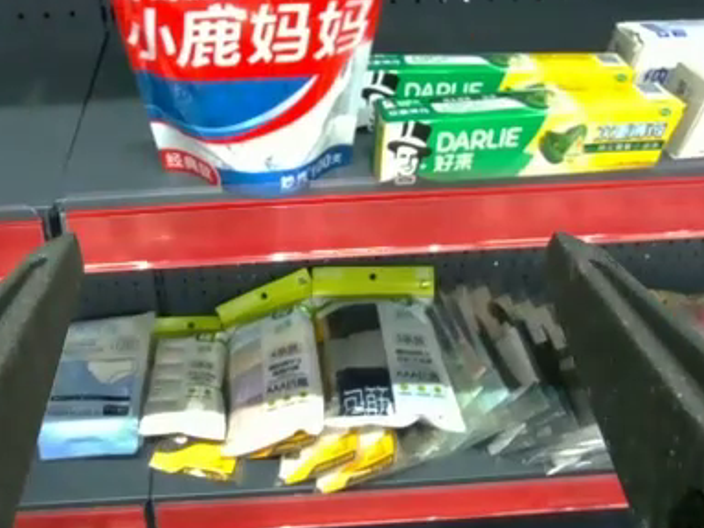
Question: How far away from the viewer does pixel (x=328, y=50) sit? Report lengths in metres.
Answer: 0.330

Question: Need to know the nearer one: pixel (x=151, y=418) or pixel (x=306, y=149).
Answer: pixel (x=306, y=149)

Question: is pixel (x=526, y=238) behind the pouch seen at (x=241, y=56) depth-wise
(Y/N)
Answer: Y

